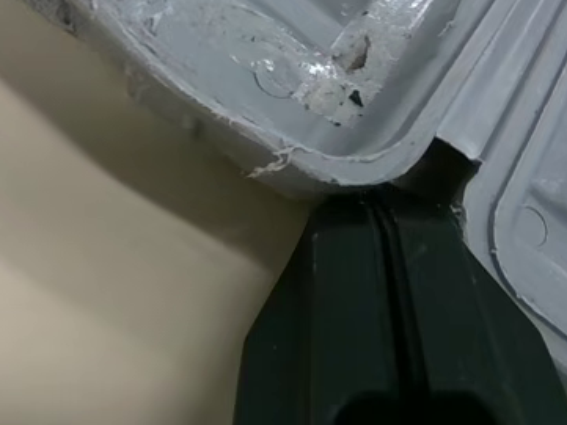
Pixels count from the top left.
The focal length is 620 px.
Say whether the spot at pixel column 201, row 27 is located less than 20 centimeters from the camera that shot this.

yep

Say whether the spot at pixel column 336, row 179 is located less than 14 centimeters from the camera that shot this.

yep

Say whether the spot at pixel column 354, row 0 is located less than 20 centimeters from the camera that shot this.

yep

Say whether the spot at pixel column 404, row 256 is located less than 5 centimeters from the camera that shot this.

nope

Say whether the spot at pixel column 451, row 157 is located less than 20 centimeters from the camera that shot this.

yep

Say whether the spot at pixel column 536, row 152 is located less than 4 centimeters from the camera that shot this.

nope

